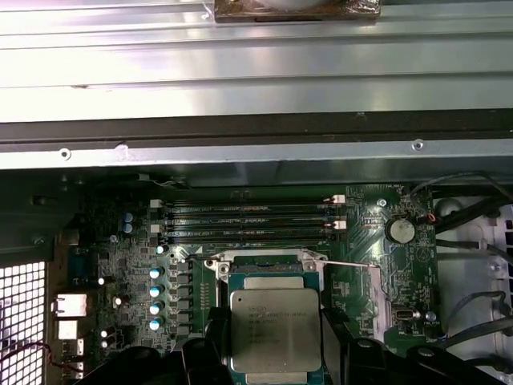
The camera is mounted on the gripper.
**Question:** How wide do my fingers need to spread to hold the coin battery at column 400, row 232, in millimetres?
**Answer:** 23 millimetres

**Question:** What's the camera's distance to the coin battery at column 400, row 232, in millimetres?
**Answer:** 259 millimetres

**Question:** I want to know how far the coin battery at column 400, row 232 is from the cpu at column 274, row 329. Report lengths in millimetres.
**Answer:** 158 millimetres

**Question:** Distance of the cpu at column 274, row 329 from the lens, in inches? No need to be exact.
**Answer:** 6 inches

